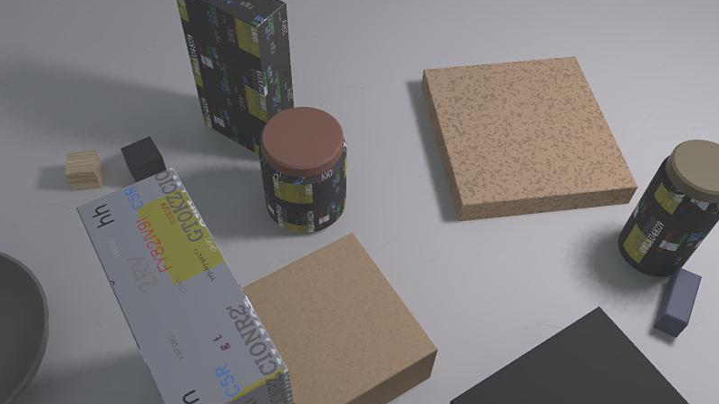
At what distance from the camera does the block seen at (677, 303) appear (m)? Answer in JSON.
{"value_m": 0.608}
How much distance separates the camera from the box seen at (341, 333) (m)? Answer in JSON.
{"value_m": 0.549}
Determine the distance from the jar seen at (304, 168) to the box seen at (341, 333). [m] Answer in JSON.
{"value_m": 0.144}
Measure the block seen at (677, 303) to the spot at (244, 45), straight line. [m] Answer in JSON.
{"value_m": 0.440}
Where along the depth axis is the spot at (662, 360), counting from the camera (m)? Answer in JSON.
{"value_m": 0.606}
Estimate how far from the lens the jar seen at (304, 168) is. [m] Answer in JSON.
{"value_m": 0.592}
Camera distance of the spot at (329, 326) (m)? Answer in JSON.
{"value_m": 0.552}
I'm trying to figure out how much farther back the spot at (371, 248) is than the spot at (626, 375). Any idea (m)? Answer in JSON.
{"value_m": 0.136}
